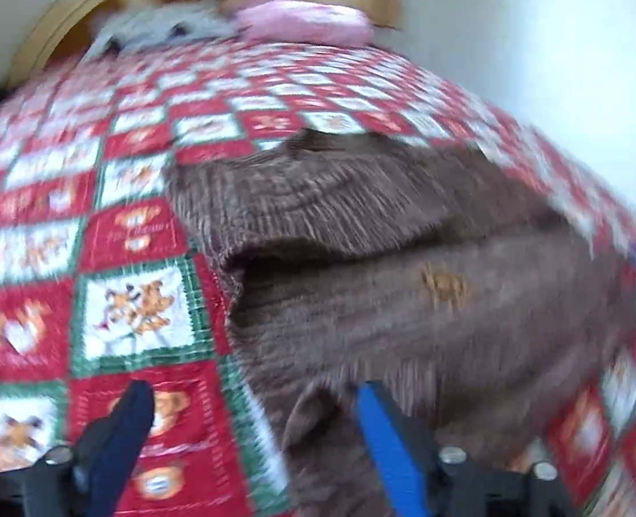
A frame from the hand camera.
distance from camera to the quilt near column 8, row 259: 0.224m.
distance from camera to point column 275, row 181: 0.339m.
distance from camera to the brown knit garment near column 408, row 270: 0.276m.
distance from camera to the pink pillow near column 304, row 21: 1.224m.
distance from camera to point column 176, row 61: 0.845m.
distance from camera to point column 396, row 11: 1.647m.
